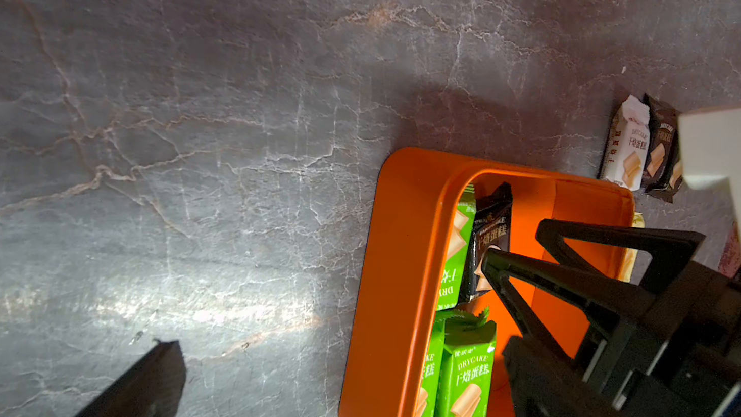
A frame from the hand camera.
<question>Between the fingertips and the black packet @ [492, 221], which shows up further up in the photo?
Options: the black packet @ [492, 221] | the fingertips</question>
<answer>the black packet @ [492, 221]</answer>
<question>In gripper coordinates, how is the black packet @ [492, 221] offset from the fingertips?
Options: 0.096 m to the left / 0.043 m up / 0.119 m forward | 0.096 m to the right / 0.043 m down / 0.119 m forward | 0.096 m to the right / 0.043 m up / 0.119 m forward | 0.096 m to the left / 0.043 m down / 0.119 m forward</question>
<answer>0.096 m to the right / 0.043 m down / 0.119 m forward</answer>
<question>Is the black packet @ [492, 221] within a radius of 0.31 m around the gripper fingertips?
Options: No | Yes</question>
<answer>Yes</answer>
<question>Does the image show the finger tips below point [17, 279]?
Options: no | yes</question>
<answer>yes</answer>
